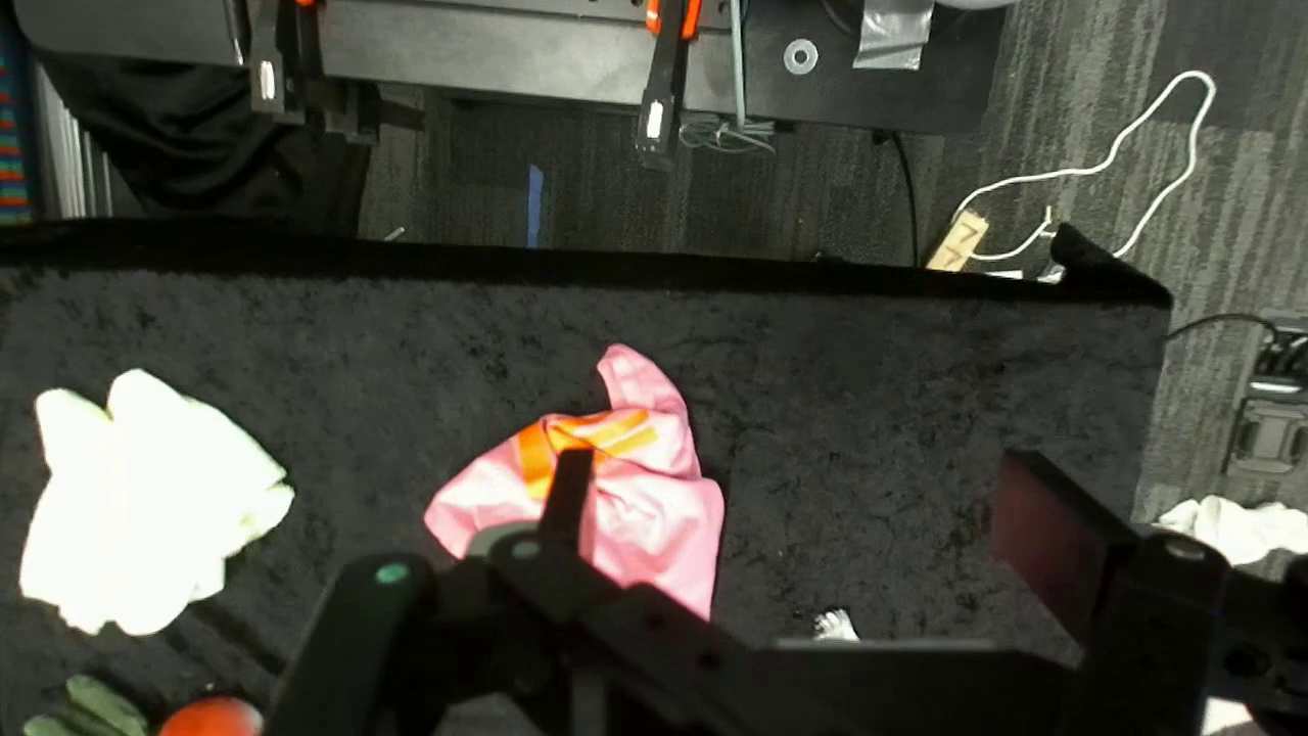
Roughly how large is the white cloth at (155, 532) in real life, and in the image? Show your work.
Actual size ≈ 17.9 cm
Endpoints: (147, 633), (169, 387)
Apparent size = √((169 − 147)² + (633 − 387)²) = 247 px
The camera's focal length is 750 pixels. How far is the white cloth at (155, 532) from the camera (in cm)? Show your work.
Depth = focal length × actual size / apparent size = 750 × 17.9 / 247 = 54.4 cm
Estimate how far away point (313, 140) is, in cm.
144.5
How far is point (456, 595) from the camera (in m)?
0.11
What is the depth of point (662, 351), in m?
0.53
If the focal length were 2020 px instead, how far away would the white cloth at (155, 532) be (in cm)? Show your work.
Depth = focal length × actual size / apparent size = 2020 × 17.9 / 247 = 146.4 cm
